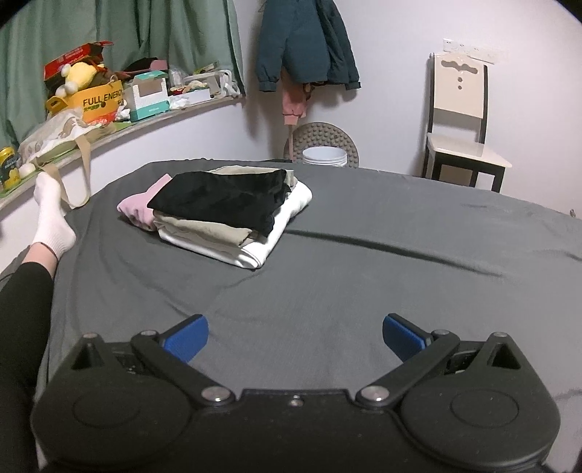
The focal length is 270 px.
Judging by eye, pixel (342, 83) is 126.1 centimeters from the camera.
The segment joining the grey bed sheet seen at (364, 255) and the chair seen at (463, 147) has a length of 117.7 centimeters.
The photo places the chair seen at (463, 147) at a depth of 108.9 centimeters.
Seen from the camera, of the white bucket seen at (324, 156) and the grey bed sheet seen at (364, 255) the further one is the white bucket.
